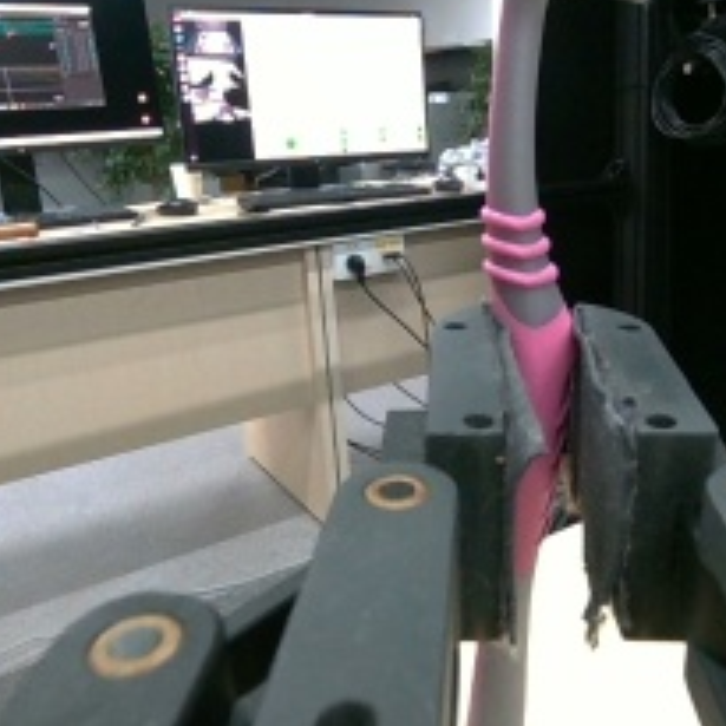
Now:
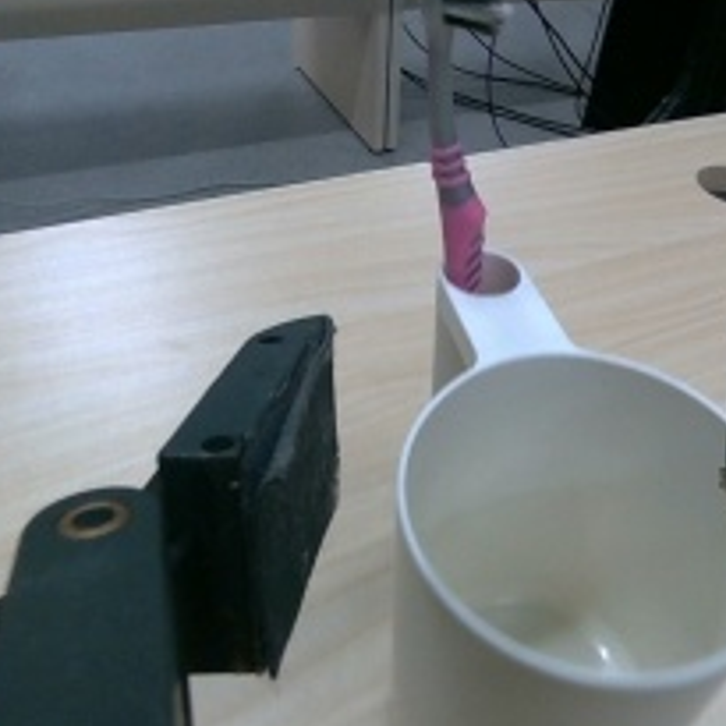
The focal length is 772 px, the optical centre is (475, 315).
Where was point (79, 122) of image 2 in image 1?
[31, 553]
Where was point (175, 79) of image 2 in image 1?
[130, 490]
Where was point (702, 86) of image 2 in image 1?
hidden
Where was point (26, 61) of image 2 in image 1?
out of view
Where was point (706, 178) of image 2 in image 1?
hidden
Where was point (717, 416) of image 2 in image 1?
out of view
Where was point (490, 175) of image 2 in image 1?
hidden
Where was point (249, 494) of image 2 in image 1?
on the gripper
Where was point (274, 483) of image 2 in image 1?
on the gripper
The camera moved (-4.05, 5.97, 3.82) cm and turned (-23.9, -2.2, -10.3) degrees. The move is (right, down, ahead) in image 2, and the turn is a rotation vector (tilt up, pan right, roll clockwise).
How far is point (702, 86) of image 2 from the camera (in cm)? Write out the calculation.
Match in image 1: hidden, so can't triangulate
Depth ≈ 144.5 cm
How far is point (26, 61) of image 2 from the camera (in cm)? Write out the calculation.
Match in image 1: out of view, so can't triangulate
Depth ≈ 212.8 cm
